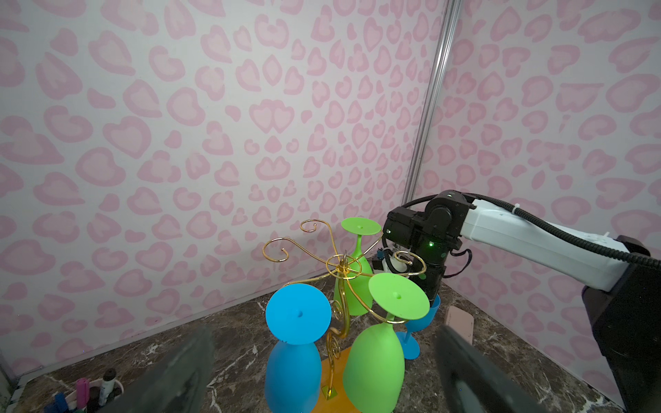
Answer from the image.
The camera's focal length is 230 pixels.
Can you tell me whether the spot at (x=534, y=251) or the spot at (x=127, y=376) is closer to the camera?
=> the spot at (x=534, y=251)
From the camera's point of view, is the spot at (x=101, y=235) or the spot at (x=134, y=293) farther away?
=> The spot at (x=134, y=293) is farther.
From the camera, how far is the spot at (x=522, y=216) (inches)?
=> I'd estimate 13.6 inches.
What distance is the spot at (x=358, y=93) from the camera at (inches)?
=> It's about 28.0 inches away.
